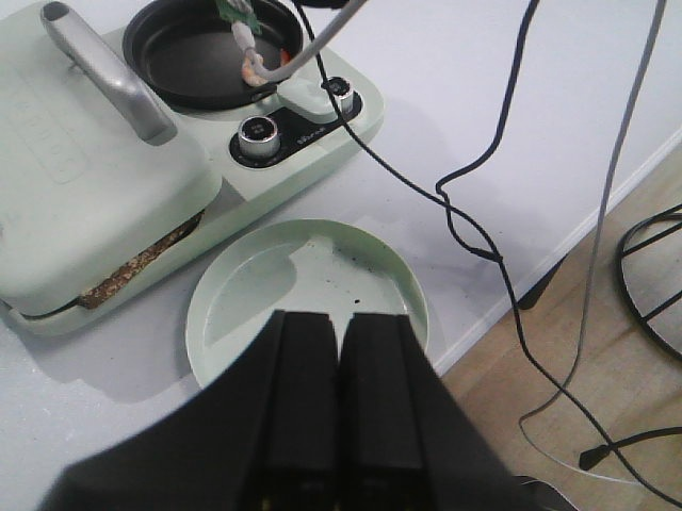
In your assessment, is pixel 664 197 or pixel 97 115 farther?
pixel 664 197

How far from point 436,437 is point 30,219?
1.123 feet

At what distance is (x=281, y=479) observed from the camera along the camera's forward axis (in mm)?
71

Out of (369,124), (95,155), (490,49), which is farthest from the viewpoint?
(490,49)

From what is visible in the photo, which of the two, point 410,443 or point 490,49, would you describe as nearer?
point 410,443

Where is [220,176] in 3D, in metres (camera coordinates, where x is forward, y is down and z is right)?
(0.390, -0.042, -0.091)

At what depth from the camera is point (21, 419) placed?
370 mm

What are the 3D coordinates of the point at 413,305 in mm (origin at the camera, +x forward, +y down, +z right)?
(424, 59, 58)

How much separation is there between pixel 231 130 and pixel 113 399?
23.4 centimetres

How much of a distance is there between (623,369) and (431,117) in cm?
103.8

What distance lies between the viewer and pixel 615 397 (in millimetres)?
1241

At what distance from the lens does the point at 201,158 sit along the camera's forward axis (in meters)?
0.367

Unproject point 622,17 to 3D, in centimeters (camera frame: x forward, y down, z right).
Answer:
(67.9, -27.6, 36.2)

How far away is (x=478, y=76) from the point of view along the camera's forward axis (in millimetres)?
601

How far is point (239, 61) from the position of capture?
51.4 cm

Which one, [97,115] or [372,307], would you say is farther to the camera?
[372,307]

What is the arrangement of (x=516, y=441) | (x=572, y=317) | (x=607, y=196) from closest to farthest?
(x=607, y=196), (x=516, y=441), (x=572, y=317)

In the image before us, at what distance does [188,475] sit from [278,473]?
0.49 inches

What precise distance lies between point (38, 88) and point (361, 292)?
0.293 meters

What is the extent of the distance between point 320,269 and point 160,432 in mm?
374

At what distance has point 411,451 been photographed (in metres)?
0.073

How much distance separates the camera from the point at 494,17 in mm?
667

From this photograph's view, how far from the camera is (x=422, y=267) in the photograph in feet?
1.500
